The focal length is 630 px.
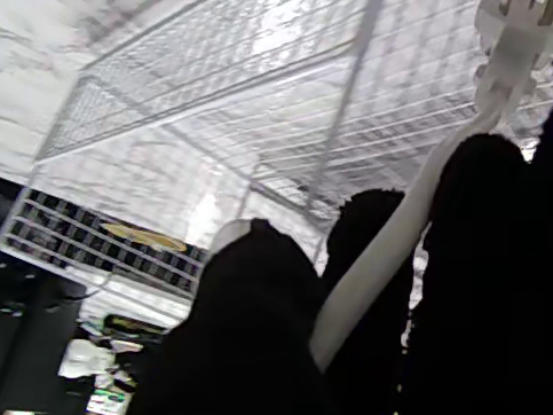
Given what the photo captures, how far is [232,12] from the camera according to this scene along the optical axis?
327mm

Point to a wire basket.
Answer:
[255, 78]

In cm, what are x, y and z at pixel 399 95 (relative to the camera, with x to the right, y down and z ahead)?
(8.1, -7.3, 40.8)

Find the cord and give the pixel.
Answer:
(379, 261)

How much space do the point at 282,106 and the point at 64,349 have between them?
118.6 centimetres

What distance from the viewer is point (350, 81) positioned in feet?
0.68

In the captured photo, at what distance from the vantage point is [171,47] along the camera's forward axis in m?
0.37

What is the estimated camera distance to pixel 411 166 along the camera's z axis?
49.8 cm

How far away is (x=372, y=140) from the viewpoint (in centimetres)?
47.7

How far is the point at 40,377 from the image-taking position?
1417mm

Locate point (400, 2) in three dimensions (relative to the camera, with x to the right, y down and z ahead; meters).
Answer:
(0.065, -0.106, 0.327)

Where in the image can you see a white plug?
[519, 34]

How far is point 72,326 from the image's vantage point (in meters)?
1.50

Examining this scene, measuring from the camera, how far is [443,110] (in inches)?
15.97

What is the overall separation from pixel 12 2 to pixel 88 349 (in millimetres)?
1820

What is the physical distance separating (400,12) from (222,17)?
0.09m

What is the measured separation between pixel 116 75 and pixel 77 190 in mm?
499
